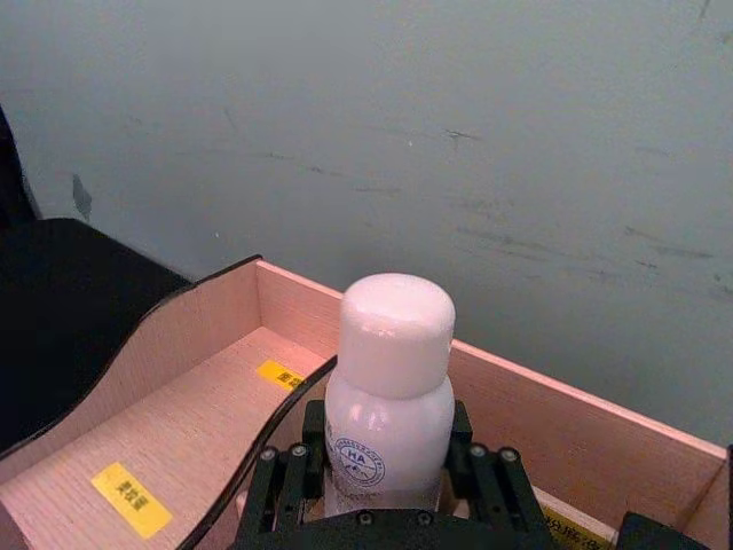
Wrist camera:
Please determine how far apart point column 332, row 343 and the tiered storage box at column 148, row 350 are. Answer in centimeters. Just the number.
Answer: 11.0
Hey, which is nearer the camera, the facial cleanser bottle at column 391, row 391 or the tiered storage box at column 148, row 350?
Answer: facial cleanser bottle
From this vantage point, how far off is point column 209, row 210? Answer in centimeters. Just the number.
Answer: 48.0
